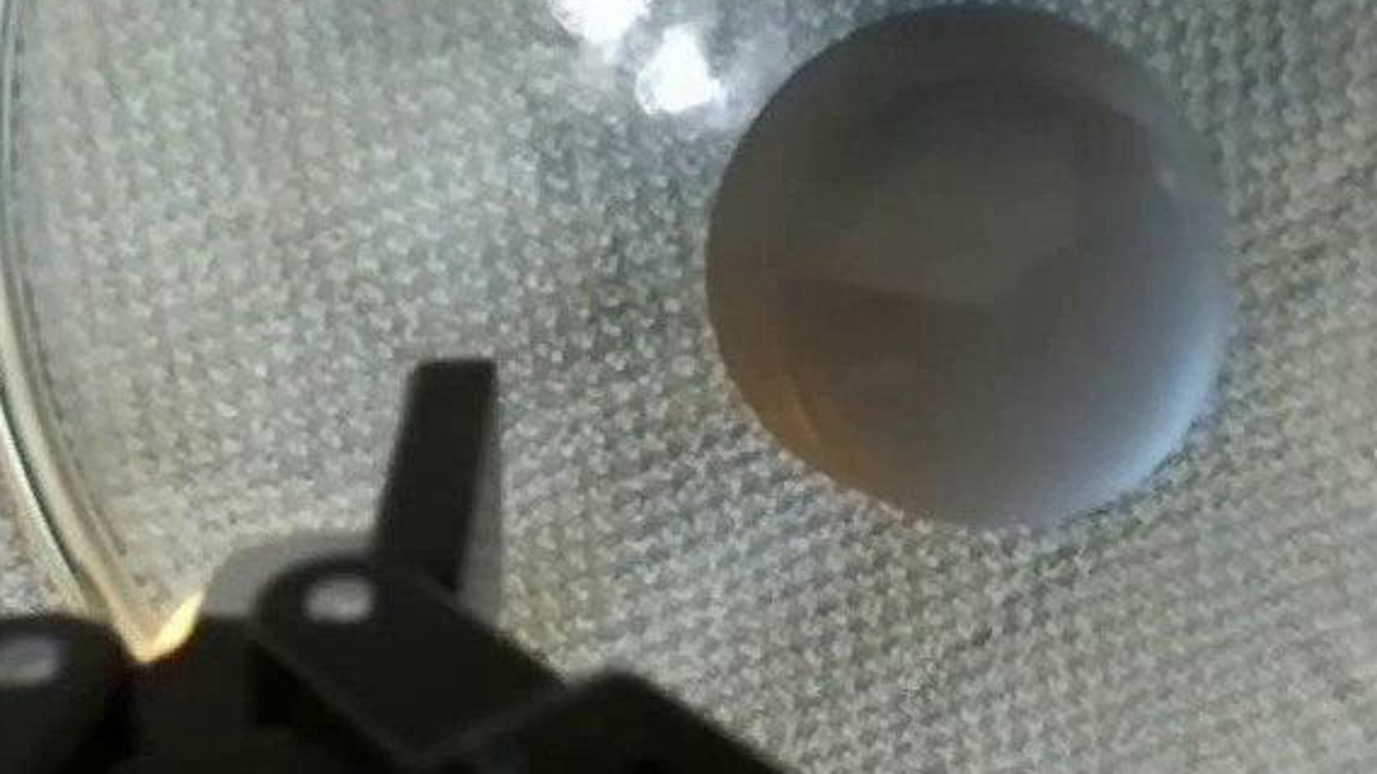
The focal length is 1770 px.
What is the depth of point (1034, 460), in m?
0.20
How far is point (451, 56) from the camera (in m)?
0.25
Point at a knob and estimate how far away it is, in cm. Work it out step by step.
Position in the image: (974, 272)
Edges: (705, 268), (1225, 268)
Apparent size = 1225 − 705 = 520 px
Physical size ≈ 5.9 cm
Distance from the camera = focal length × physical size ÷ apparent size = 1770 × 5.9 ÷ 520 = 20.1 cm
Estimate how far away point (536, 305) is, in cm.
25.5
